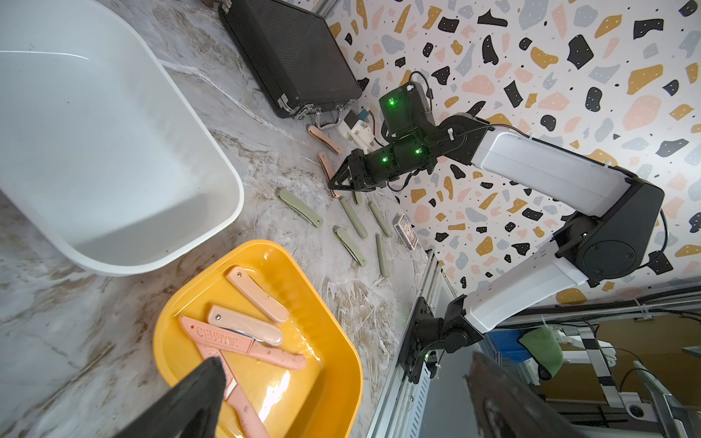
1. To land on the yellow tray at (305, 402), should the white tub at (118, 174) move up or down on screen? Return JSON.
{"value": "down"}
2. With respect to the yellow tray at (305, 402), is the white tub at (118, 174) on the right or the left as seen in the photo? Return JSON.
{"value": "left"}
